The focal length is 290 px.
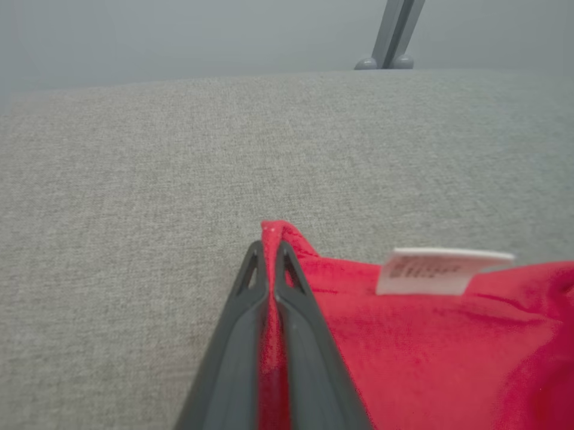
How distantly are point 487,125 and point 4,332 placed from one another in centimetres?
27.5

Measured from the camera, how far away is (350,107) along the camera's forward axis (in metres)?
0.199

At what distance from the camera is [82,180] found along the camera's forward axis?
0.143 metres

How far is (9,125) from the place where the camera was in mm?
174

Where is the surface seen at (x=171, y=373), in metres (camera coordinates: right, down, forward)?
(-0.038, 0.052, 0.091)

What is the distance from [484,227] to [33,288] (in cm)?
19.4

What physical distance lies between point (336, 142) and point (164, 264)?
11.4cm

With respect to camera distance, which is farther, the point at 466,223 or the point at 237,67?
the point at 237,67

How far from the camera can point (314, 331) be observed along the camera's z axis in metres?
0.068

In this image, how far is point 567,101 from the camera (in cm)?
23.2

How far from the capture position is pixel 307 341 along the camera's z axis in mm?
66

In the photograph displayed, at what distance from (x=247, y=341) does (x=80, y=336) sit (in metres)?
0.071

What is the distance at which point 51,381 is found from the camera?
0.284ft

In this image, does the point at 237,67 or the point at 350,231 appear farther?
the point at 237,67

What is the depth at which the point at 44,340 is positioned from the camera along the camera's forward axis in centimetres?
9.4

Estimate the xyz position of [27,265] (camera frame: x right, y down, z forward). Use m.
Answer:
(-0.105, 0.020, 0.111)

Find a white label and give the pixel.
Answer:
(442, 270)
